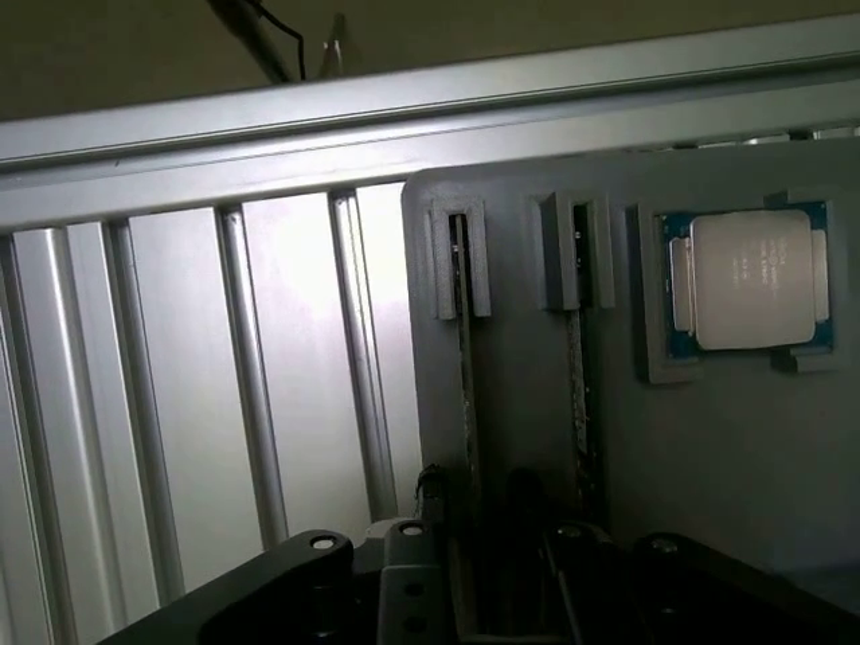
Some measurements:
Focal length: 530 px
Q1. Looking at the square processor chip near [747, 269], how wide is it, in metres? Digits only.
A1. 0.050

